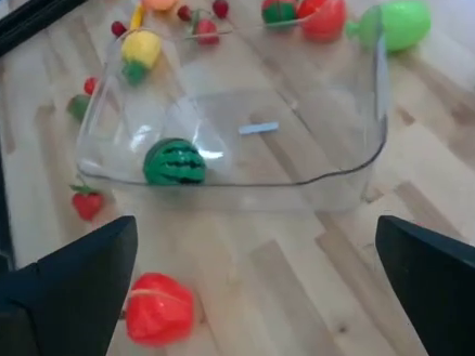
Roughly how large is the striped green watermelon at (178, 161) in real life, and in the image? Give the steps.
Physical size ≈ 5.7 cm
Endpoints: (144, 161), (204, 161)
Size in pixels = 204 - 144 = 60 px
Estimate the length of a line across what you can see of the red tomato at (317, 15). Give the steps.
Physical size ≈ 5.3 cm
Endpoints: (297, 15), (346, 15)
Size in pixels = 346 - 297 = 49 px
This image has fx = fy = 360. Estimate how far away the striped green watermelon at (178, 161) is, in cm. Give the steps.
Depth = focal length × physical size / size in pixels = 360 × 5.7 / 60 = 34.2 cm
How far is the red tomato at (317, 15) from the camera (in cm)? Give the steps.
Depth = focal length × physical size / size in pixels = 360 × 5.3 / 49 = 38.9 cm
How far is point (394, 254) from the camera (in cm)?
10.5
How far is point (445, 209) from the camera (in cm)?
29.4
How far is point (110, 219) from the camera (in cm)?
39.6
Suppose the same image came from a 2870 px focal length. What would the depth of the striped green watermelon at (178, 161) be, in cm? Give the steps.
Depth = focal length × physical size / size in pixels = 2870 × 5.7 / 60 = 272.6 cm
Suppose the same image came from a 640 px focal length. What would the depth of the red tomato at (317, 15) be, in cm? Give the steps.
Depth = focal length × physical size / size in pixels = 640 × 5.3 / 49 = 69.2 cm
